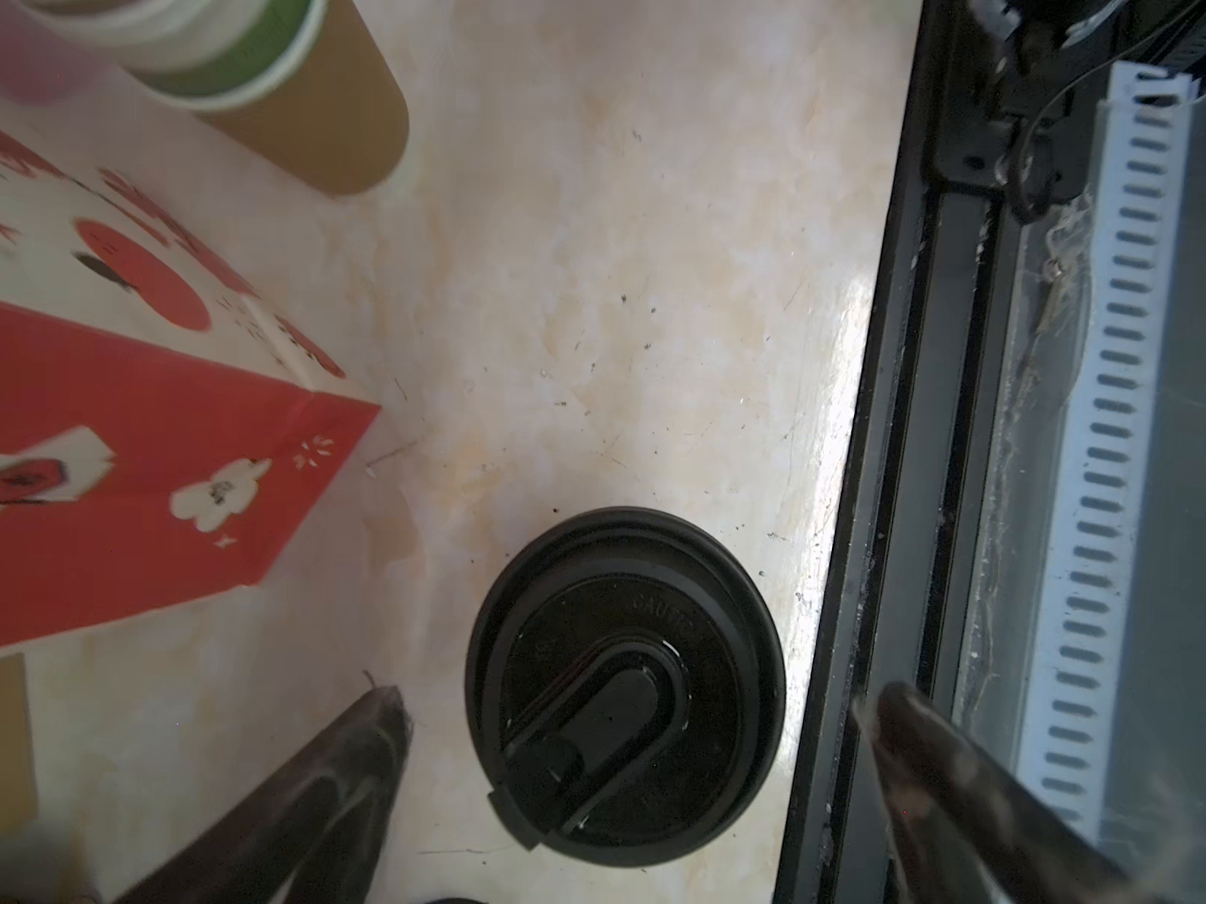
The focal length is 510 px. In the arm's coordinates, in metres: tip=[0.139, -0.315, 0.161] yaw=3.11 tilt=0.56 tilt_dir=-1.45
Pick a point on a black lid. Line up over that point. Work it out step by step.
Black lid: pixel (627, 673)
Going straight down, the gripper lands at: (640, 659)
Gap right in the picture ≈ -0.004 m
Gap up in the picture ≈ -0.003 m
Picture right, in the arm's axes = (cos(yaw), sin(yaw)) = (cos(3.11), sin(3.11)) = (-1.000, 0.032)
Picture up, in the arm's axes = (-sin(yaw), cos(yaw)) = (-0.032, -1.000)
Move = gap right × picture right + gap up × picture up = -0.004 × (-1.000, 0.032) + (-0.003) × (-0.032, -1.000) = (0.004, 0.003) m
Target = tip + move = (0.139, -0.315) + (0.004, 0.003) = (0.143, -0.312) m
Distance to move = √(0.004² + 0.003²) = 0.005 m
Already lined up (within 0.02 m)? 0.005 < 0.02, so yes
